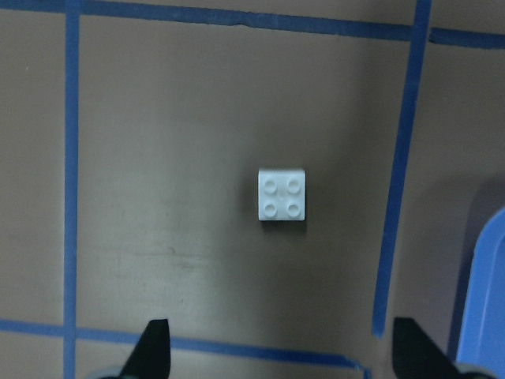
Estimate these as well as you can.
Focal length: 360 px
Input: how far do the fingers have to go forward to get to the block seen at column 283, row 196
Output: 4.0 inches more.
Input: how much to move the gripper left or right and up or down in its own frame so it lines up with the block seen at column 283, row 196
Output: It's 0.3 inches right and 1.7 inches up.
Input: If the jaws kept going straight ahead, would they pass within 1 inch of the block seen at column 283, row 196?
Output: No.
